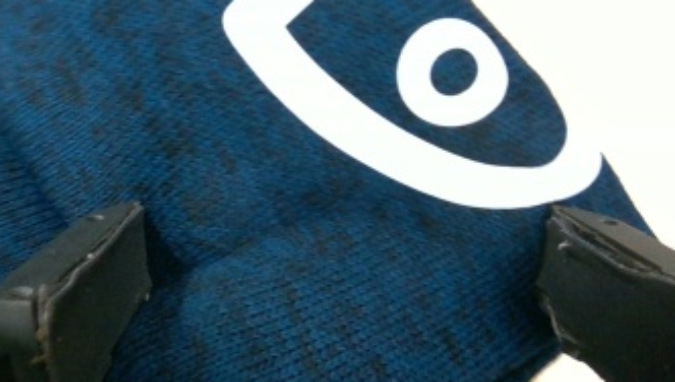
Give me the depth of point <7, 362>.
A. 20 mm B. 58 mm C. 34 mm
B
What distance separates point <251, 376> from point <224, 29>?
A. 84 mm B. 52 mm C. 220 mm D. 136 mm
A
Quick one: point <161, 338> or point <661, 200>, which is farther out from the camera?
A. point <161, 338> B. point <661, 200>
B
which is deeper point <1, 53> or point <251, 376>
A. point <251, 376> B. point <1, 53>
B
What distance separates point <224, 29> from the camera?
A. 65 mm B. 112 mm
B
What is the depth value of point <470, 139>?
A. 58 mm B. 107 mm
B
